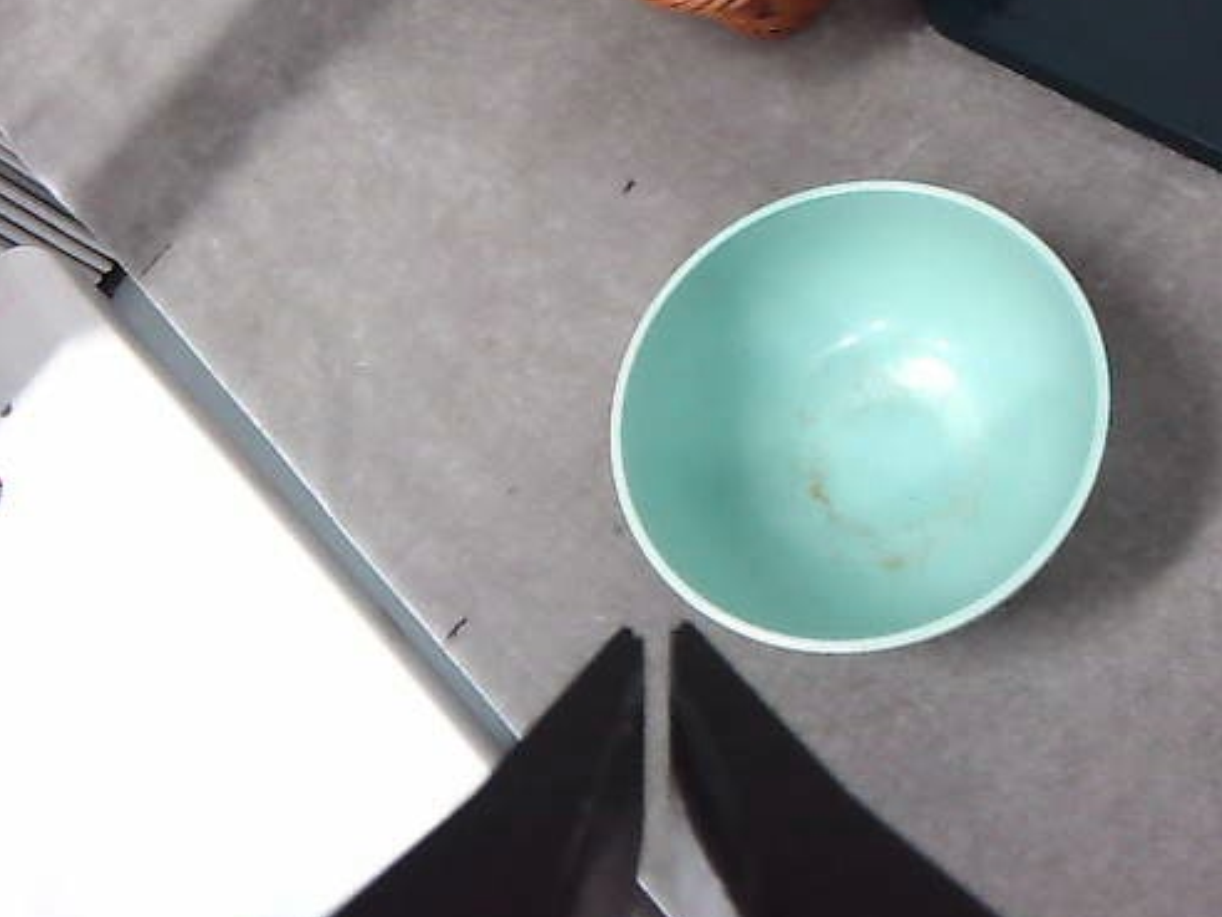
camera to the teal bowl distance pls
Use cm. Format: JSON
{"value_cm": 32.4}
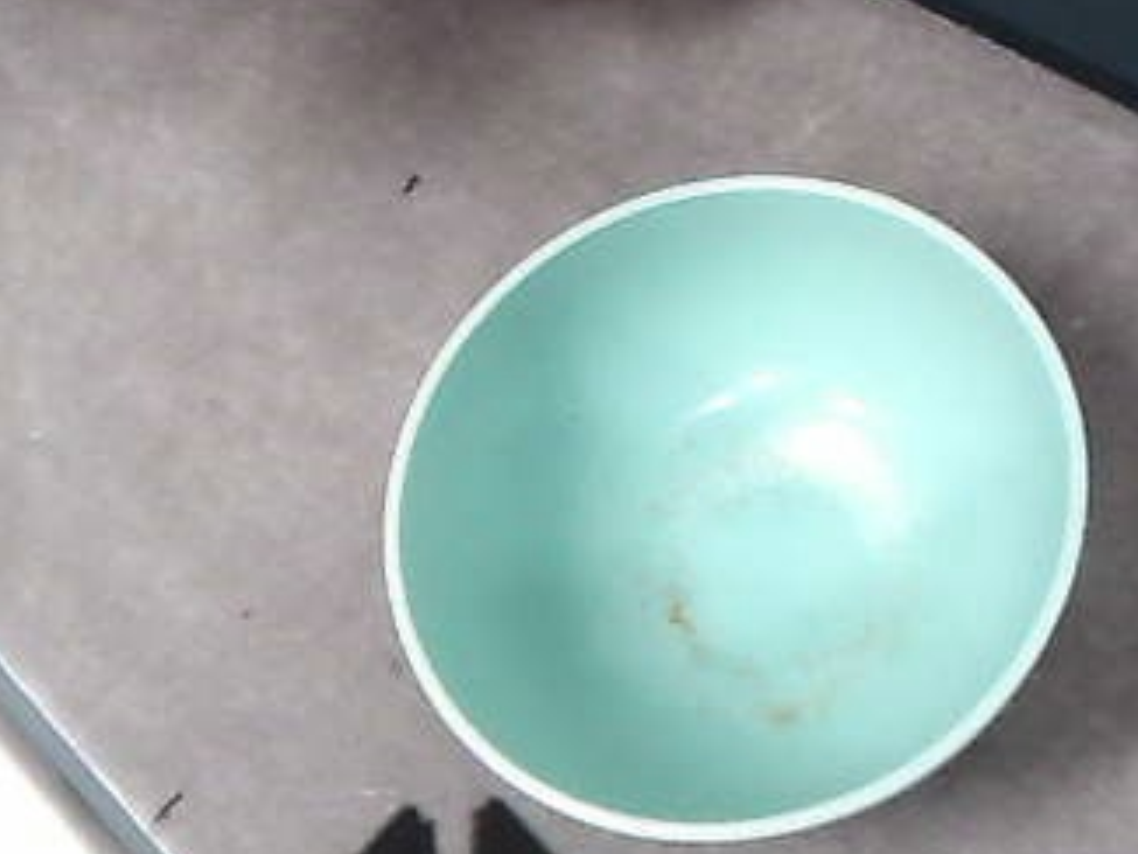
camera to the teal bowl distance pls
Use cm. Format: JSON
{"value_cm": 32.4}
